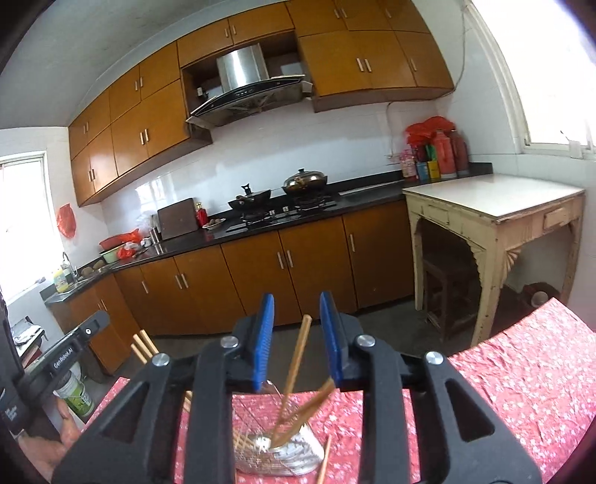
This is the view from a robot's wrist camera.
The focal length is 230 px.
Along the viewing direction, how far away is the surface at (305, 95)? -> 1.451 m
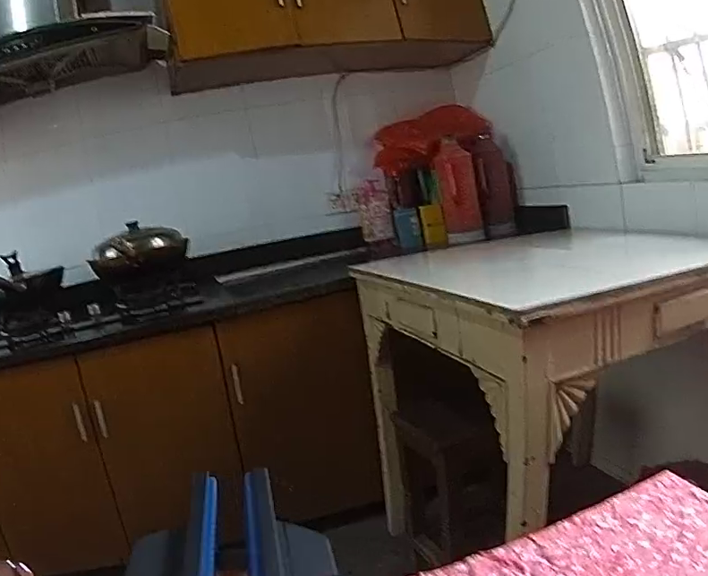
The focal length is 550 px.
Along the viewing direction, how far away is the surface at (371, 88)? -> 2.047 m
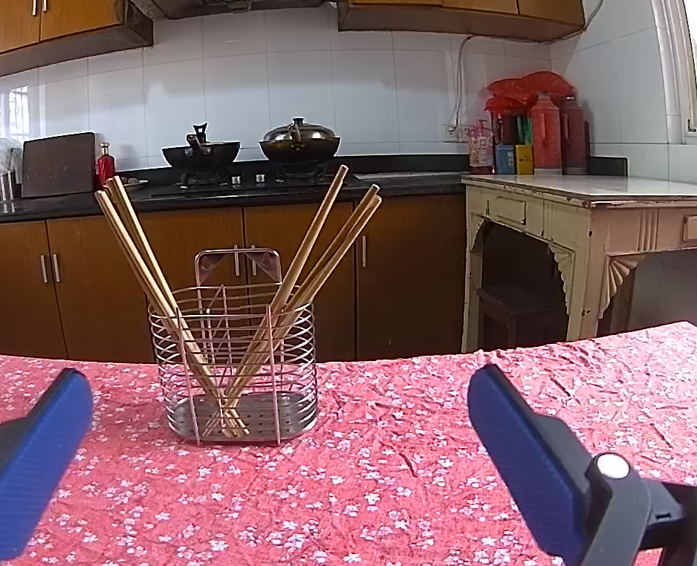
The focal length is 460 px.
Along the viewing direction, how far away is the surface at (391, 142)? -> 2.013 m
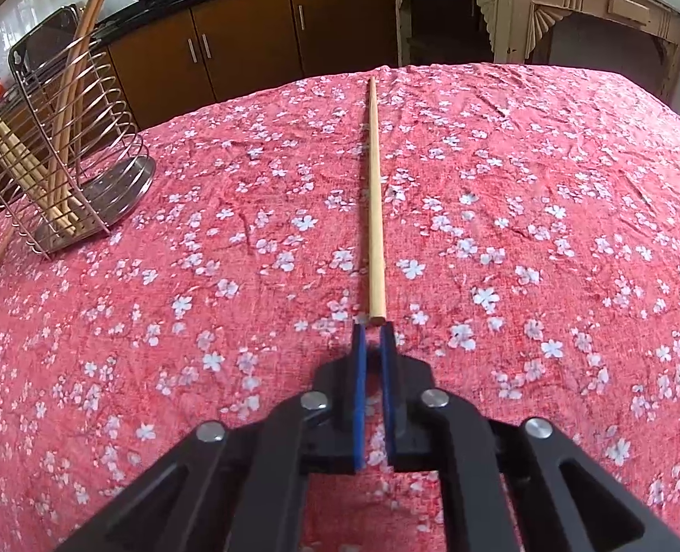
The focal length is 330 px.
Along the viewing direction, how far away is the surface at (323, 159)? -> 0.207 m
